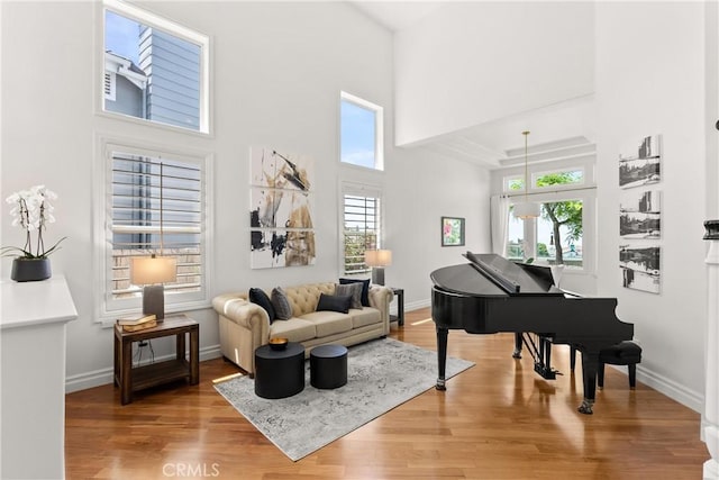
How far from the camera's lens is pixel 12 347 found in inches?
37.8

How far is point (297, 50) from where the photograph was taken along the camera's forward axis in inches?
184

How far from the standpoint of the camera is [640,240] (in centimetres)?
317

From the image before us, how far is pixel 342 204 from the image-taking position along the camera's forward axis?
521cm

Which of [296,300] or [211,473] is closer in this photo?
[211,473]

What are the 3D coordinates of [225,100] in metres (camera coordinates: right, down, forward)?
(-1.62, -1.68, 3.99)

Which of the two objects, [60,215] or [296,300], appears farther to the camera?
[296,300]

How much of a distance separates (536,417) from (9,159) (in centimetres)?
478

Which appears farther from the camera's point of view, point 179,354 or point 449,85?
point 449,85

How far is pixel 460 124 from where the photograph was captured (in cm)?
496

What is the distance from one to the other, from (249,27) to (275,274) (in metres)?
3.20

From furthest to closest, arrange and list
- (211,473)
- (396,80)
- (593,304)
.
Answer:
(396,80) → (593,304) → (211,473)

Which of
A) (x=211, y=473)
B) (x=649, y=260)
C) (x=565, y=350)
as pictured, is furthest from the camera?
(x=565, y=350)

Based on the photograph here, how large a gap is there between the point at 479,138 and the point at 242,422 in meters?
6.66

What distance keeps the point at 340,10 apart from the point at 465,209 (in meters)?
4.78

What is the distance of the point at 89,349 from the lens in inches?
123

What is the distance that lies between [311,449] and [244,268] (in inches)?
97.8

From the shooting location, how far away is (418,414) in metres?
2.64

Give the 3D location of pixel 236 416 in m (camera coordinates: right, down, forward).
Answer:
(-0.97, 1.39, 2.60)

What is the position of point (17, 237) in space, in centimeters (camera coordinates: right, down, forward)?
(-288, -2, 278)

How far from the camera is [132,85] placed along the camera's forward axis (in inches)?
137

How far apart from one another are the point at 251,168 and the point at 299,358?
2.44 metres

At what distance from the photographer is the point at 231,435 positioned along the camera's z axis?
2354 mm
